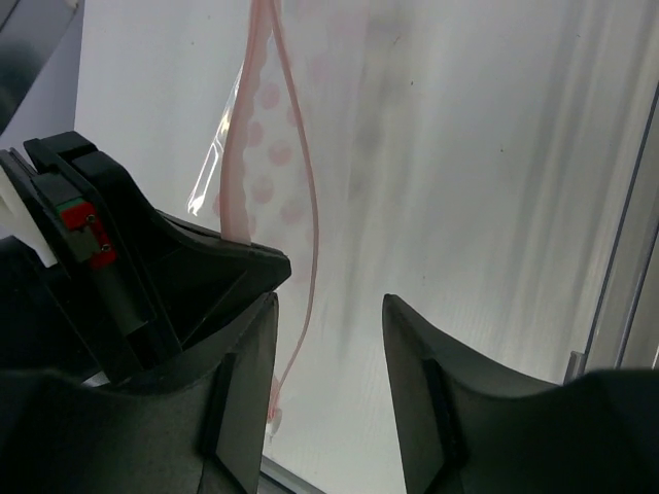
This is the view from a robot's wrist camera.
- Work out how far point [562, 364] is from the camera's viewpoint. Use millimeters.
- approximately 261 mm
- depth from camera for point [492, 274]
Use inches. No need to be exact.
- approximately 11 in
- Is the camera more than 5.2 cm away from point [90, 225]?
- yes
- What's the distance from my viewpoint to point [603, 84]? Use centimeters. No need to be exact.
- approximately 25 cm
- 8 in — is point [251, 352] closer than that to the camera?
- yes
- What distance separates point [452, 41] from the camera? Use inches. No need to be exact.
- approximately 11 in
